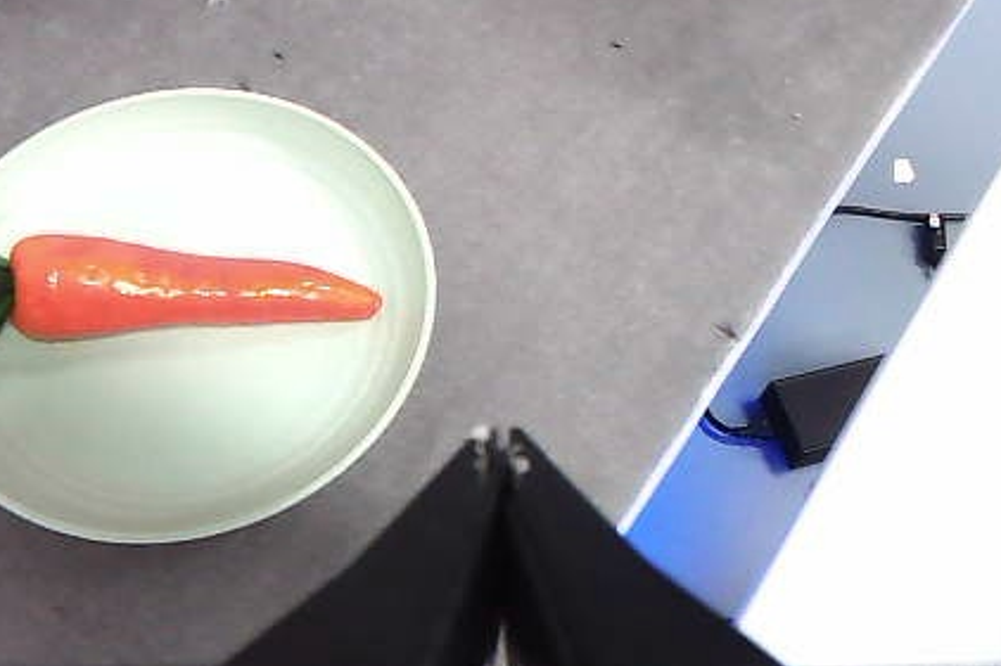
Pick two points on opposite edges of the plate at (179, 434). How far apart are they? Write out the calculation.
True span ≈ 19.3 cm
Opposite edges: (126, 542), (233, 92)
Apparent span = √((233 - 126)² + (542 - 92)²) = 463 px
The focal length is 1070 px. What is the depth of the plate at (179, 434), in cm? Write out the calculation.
Depth = focal length · true span / apparent span = 1070 · 19.3 / 463 = 44.6 cm
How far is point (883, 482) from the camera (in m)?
0.412
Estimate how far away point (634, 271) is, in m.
0.466
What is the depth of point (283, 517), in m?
0.406
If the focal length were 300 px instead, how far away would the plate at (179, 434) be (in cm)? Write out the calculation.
Depth = focal length · true span / apparent span = 300 · 19.3 / 463 = 12.5 cm
